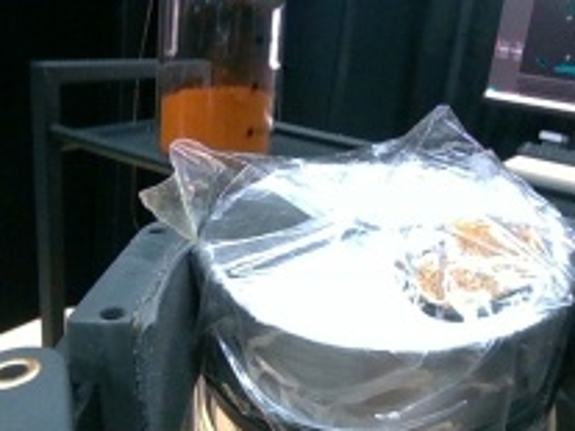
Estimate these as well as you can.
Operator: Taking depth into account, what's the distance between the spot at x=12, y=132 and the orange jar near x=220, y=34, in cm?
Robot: 125.5 cm.
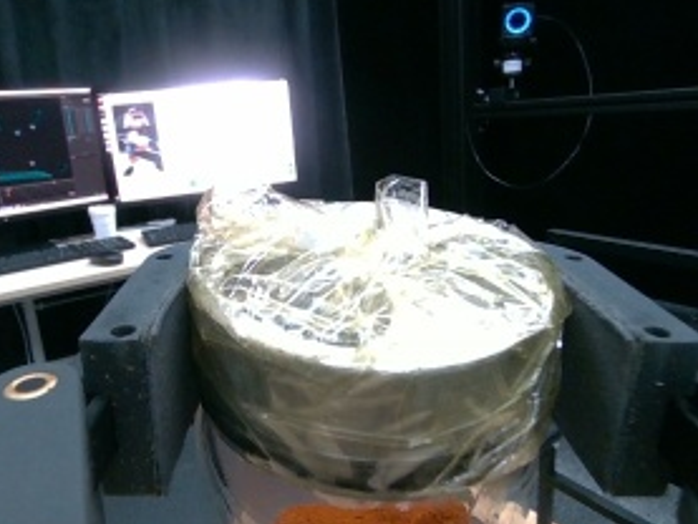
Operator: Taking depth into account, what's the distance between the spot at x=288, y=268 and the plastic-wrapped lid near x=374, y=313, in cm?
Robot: 1.6 cm.
